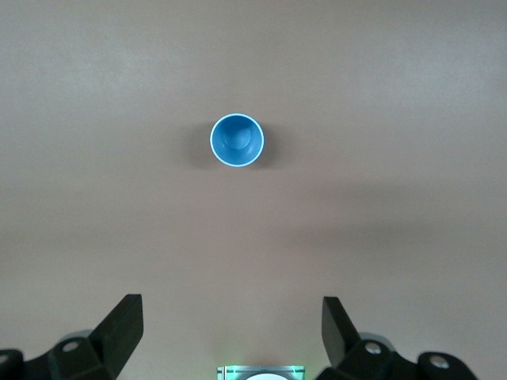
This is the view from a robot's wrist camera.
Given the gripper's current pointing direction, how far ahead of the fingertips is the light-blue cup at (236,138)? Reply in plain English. Projected onto the approach axis, the distance from the fingertips to the light-blue cup at (236,138) comes to 40.6cm.
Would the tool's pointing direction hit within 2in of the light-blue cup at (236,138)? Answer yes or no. No.
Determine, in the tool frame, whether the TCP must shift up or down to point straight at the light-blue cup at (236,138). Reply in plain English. For pointing at the light-blue cup at (236,138), the required vertical shift in the end effector's frame is up.
